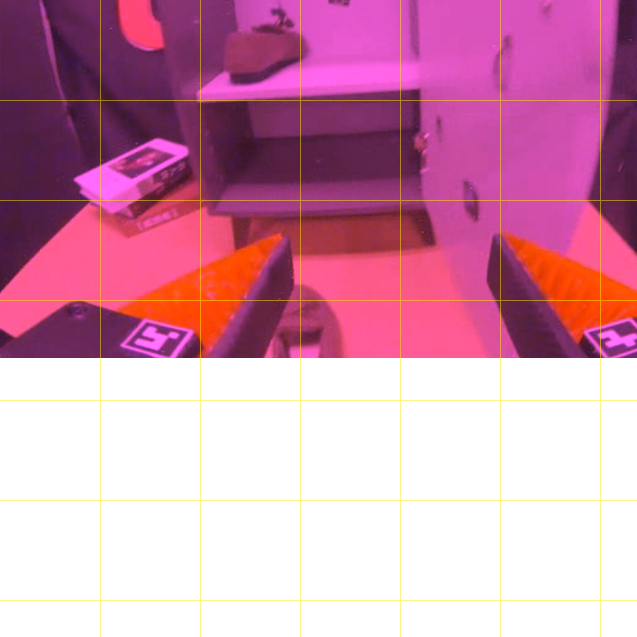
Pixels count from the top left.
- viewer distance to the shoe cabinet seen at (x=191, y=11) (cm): 54
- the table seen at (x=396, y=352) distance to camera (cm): 48
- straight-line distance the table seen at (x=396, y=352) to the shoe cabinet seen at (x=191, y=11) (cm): 64
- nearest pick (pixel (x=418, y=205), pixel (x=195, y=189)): pixel (x=418, y=205)
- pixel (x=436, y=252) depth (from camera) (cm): 68
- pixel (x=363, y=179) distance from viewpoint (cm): 70
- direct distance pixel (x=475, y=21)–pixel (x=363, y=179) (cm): 47
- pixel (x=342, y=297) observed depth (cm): 60
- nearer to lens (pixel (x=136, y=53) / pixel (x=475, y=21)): pixel (x=475, y=21)
